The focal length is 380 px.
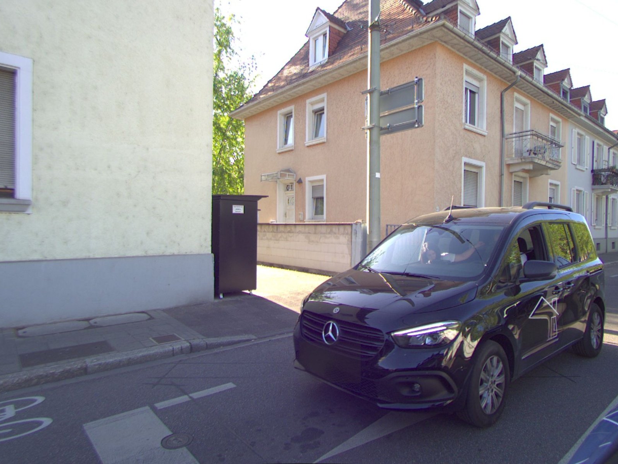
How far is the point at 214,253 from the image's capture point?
741 centimetres

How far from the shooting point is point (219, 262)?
741 cm

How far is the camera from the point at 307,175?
55.3 ft

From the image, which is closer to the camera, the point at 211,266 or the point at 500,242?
the point at 500,242

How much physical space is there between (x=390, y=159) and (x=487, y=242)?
29.5 ft

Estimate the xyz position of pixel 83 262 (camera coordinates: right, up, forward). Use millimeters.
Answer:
(-3428, -452, 5812)

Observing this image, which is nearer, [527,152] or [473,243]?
[473,243]

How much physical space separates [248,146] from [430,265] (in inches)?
702

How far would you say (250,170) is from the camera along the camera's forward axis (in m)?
20.5

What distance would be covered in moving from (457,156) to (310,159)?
6.23 m

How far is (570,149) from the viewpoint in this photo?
800 inches

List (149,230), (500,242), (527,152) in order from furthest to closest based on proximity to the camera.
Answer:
(527,152) > (149,230) > (500,242)

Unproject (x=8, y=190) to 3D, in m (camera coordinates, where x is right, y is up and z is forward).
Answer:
(-4.24, 0.56, 5.37)

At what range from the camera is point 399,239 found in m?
4.72

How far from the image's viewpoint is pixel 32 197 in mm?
5424

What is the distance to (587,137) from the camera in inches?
879

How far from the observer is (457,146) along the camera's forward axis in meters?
12.9

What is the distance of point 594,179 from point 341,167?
1792 centimetres

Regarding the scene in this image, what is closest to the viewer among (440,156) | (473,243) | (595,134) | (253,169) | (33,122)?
(473,243)

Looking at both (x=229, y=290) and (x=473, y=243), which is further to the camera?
(x=229, y=290)

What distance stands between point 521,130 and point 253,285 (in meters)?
12.5

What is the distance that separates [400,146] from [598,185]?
1771 cm

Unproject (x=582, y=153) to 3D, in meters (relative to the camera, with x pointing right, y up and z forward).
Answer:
(15.90, 4.40, 22.31)
